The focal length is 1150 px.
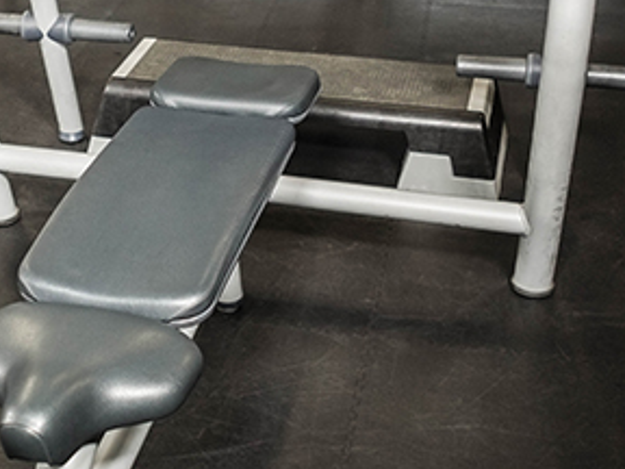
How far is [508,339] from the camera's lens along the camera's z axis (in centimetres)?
217

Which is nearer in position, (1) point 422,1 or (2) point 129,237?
(2) point 129,237

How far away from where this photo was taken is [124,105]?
8.40ft

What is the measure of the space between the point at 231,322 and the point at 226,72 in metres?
0.46

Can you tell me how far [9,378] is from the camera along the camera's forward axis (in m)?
1.27

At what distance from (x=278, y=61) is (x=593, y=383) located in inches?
40.8

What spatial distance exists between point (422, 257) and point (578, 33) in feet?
2.01

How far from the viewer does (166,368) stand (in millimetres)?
1297

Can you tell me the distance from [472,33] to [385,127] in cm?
114

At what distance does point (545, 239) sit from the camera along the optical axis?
2.22 metres

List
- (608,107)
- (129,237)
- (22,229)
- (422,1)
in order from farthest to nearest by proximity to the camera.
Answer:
1. (422,1)
2. (608,107)
3. (22,229)
4. (129,237)

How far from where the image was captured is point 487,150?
2.42 meters

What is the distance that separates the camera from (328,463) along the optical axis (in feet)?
6.06

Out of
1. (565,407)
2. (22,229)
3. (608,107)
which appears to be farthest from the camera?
(608,107)

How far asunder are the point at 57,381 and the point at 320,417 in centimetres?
77

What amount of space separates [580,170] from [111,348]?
5.50 ft

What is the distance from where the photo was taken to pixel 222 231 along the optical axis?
162 cm

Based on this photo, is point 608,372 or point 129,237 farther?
point 608,372

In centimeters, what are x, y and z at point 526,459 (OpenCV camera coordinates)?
(32, 34, 189)

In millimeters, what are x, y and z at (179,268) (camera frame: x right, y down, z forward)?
(-177, 45, 1523)

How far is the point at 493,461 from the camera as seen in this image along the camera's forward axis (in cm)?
188

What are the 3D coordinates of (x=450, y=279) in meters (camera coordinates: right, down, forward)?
(0.26, 0.08, 2.34)

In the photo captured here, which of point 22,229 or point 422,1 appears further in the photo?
point 422,1
